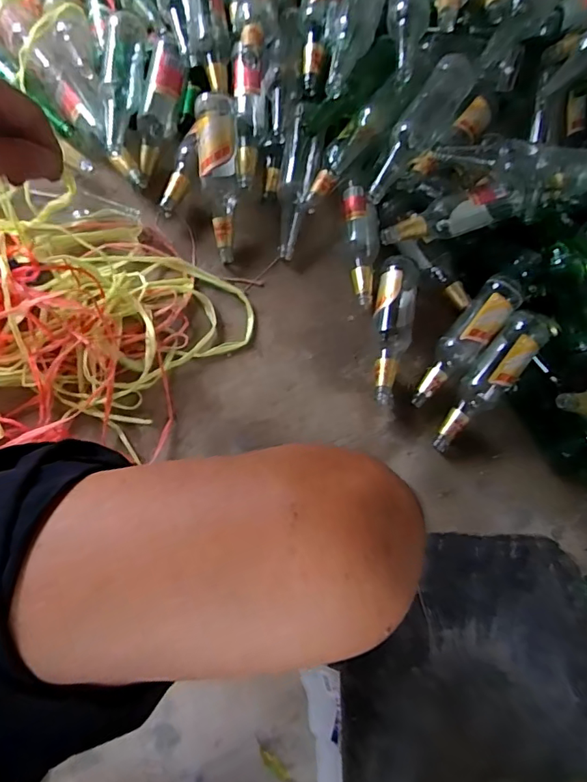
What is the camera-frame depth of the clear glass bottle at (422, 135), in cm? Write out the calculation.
Opposite edges: (471, 58), (369, 202)
Actual size across the line of sight ≈ 28.8 cm
Size in pixels = √((471 - 369)² + (202 - 58)²) = 176 px
Focal length ≈ 490 px
Depth = focal length · actual size / size in pixels = 490 · 28.8 / 176 = 80.2 cm
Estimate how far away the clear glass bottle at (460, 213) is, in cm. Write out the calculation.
Opposite edges: (382, 242), (522, 195)
Actual size across the line of sight ≈ 25.6 cm
Size in pixels = √((522 - 382)² + (242 - 195)²) = 148 px
Depth = focal length · actual size / size in pixels = 490 · 25.6 / 148 = 84.8 cm
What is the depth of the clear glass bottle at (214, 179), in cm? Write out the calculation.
Opposite edges: (214, 92), (223, 265)
Actual size across the line of sight ≈ 29.2 cm
Size in pixels = √((223 - 214)² + (265 - 92)²) = 173 px
Depth = focal length · actual size / size in pixels = 490 · 29.2 / 173 = 82.7 cm
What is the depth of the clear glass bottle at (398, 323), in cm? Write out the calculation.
Opposite edges: (401, 256), (382, 405)
Actual size across the line of sight ≈ 25.8 cm
Size in pixels = √((401 - 382)² + (405 - 256)²) = 150 px
Depth = focal length · actual size / size in pixels = 490 · 25.8 / 150 = 84.3 cm
